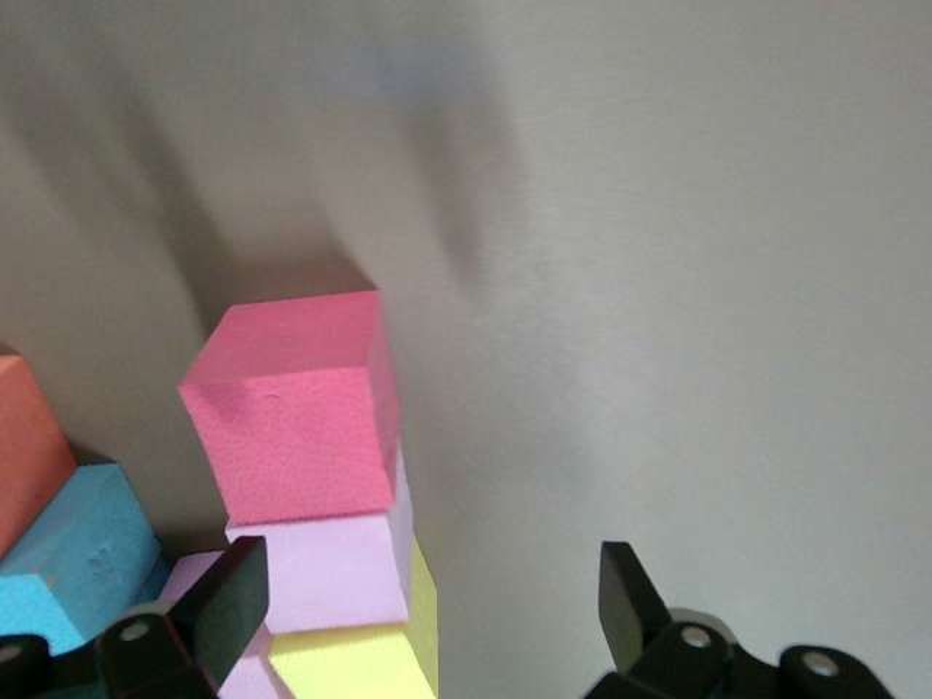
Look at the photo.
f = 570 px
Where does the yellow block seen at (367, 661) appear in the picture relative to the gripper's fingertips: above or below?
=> below
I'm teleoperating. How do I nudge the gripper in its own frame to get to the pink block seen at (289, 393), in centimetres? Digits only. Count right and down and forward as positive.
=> -5, -5, 2
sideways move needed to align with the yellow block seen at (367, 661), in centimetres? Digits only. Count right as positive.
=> -3
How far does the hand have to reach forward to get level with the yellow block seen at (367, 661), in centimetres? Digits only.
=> 7
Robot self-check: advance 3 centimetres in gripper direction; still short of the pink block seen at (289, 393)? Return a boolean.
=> false
